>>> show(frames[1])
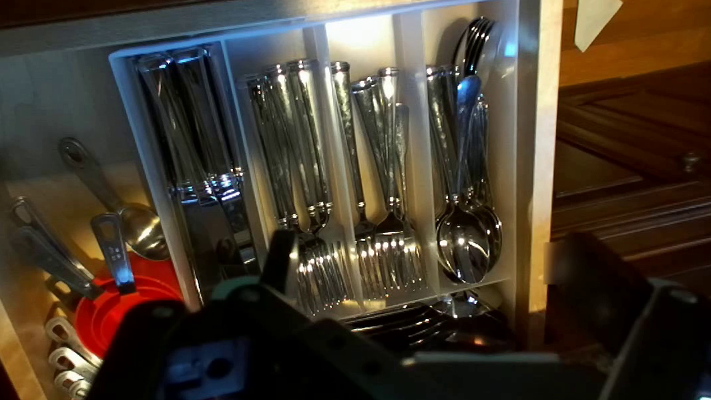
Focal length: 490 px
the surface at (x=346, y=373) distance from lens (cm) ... 8
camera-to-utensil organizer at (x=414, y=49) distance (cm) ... 39
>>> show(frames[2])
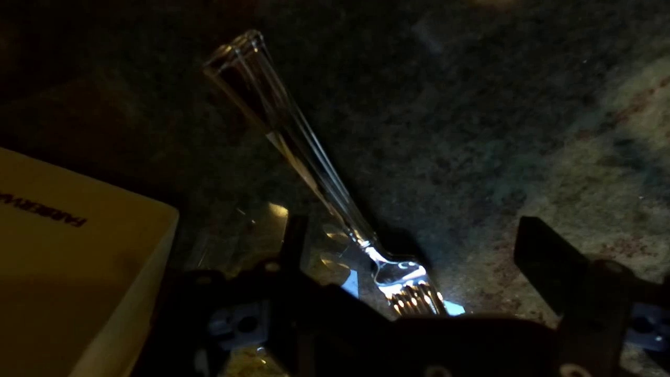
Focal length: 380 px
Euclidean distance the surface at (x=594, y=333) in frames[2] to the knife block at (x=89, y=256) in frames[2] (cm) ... 16
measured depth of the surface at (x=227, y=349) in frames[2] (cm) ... 11
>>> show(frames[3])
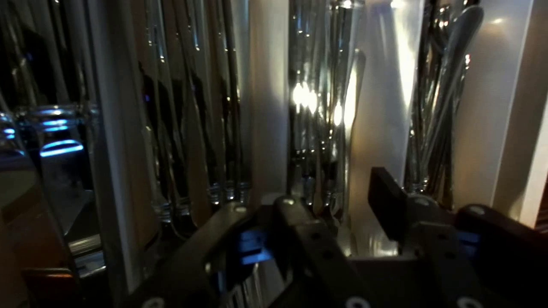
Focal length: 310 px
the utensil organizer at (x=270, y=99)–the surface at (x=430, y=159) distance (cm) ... 12
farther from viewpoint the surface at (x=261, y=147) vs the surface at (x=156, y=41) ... surface at (x=261, y=147)
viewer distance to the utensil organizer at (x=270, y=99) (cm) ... 16
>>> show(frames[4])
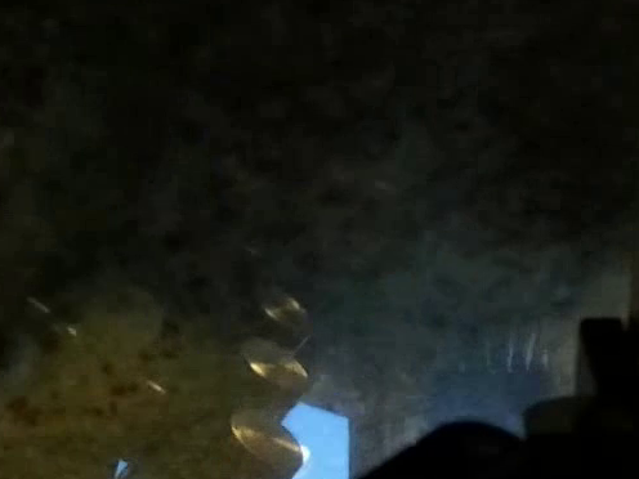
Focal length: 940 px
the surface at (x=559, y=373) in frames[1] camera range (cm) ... 9
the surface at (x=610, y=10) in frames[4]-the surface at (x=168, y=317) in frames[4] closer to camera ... surface at (x=610, y=10) in frames[4]
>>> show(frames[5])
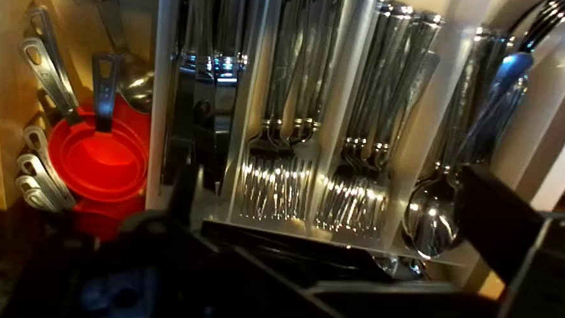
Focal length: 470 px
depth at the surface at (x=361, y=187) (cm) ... 41
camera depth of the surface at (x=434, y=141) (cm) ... 39
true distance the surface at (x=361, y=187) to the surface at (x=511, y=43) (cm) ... 15
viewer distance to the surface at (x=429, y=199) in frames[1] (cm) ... 42
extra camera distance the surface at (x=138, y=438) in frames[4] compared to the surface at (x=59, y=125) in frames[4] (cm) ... 4
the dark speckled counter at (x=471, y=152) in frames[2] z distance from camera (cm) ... 18
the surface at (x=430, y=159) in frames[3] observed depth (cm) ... 20
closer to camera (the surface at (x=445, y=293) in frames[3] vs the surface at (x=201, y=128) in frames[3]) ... surface at (x=445, y=293) in frames[3]
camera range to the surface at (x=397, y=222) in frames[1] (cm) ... 44
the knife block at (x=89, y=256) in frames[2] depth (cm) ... 15
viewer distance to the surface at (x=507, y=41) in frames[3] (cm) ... 18
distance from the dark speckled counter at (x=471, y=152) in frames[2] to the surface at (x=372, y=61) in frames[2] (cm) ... 6
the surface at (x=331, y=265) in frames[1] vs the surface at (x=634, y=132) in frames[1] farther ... surface at (x=634, y=132) in frames[1]
